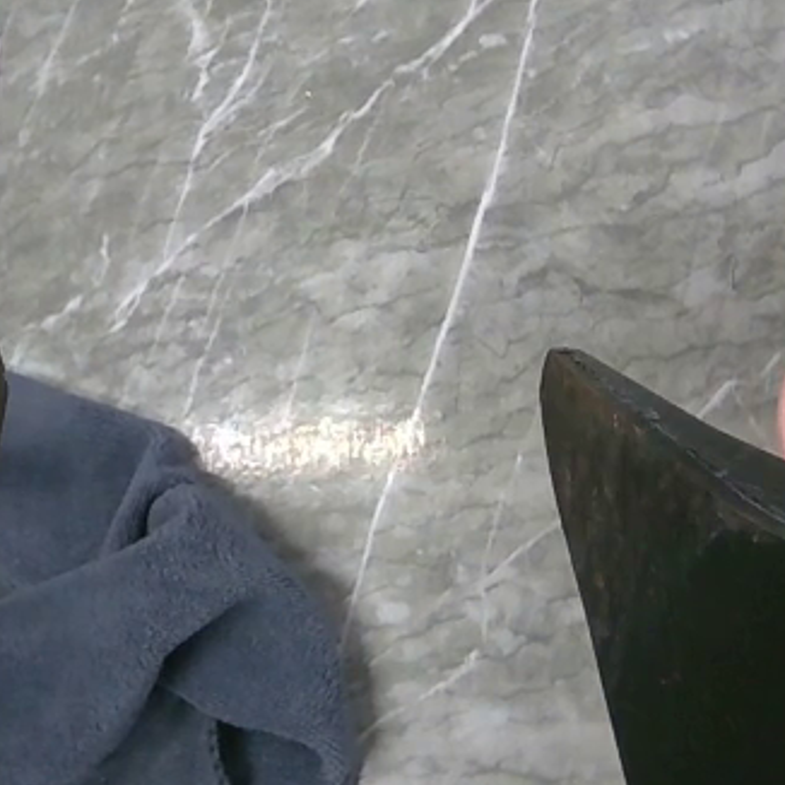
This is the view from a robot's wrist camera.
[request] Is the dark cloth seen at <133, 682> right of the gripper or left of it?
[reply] Left, as far as I can tell.
